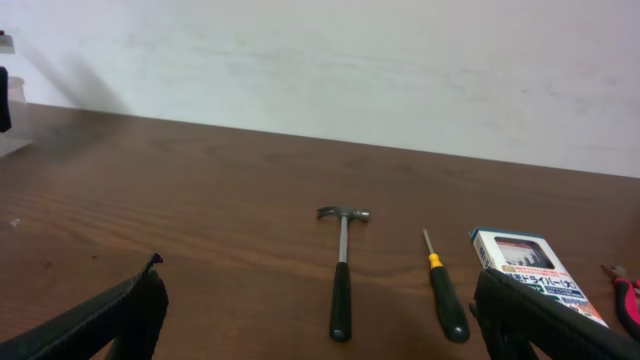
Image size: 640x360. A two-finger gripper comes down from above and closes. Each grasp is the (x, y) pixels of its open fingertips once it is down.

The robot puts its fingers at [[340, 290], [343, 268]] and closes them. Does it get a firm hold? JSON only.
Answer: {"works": false, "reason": "too_narrow"}

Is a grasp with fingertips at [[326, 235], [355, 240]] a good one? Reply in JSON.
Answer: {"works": false, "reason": "off_balance"}

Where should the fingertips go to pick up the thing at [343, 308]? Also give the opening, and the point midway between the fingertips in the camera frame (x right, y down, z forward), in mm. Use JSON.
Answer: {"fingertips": [[323, 274], [359, 278]], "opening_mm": 36, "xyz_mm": [25, 98, 325]}

